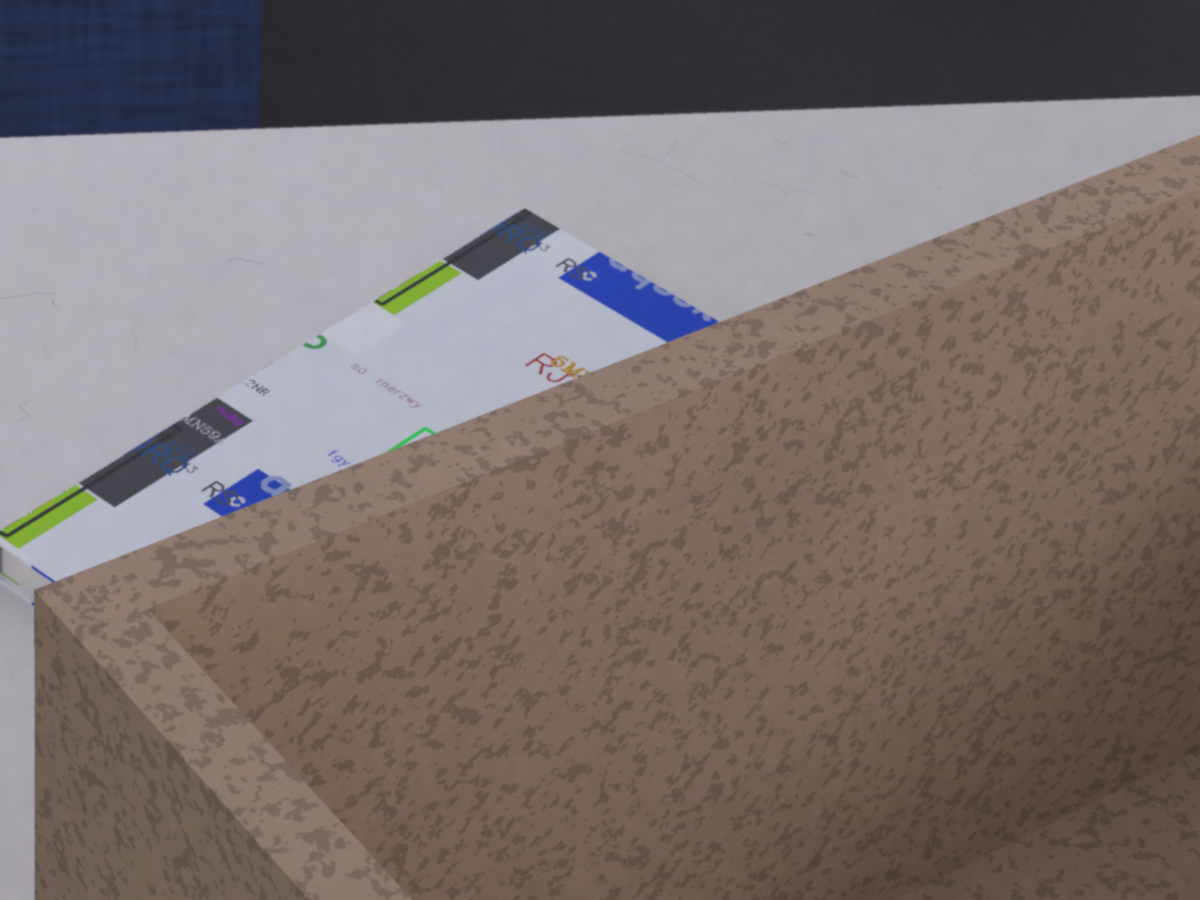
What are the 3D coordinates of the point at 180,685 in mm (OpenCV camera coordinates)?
(-66, 37, 643)

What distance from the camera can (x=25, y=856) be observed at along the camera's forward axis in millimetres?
847

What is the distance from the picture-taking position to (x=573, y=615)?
728 mm

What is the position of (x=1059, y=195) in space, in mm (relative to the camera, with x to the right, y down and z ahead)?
(86, -48, 766)

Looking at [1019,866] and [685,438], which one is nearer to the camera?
[685,438]

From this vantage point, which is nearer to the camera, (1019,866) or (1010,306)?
(1010,306)

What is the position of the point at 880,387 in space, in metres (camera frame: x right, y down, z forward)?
(0.051, -0.011, 0.745)

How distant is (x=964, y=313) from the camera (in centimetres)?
74.8

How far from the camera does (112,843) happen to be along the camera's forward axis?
665mm

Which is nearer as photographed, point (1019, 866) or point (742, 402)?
point (742, 402)

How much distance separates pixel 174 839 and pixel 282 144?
427 millimetres

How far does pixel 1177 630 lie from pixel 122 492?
0.24 m

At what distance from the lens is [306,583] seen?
677mm

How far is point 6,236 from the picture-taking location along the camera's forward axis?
1.01 metres

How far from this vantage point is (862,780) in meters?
0.82

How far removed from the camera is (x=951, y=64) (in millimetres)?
2387

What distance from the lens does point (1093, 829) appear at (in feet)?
2.87

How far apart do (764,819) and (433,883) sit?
0.09 meters

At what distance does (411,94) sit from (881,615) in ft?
5.10

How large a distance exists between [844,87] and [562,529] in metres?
1.67

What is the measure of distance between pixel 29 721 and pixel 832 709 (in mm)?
186
